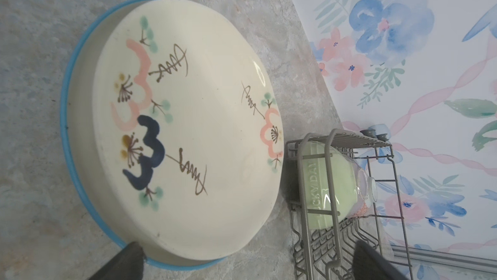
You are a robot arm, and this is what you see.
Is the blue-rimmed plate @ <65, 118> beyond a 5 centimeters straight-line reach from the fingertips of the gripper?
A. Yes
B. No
A. Yes

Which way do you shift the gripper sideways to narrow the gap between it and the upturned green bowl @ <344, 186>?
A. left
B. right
B. right

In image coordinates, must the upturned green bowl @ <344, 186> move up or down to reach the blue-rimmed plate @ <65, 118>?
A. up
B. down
A. up

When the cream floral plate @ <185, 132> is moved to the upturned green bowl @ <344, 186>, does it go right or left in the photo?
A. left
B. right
B. right

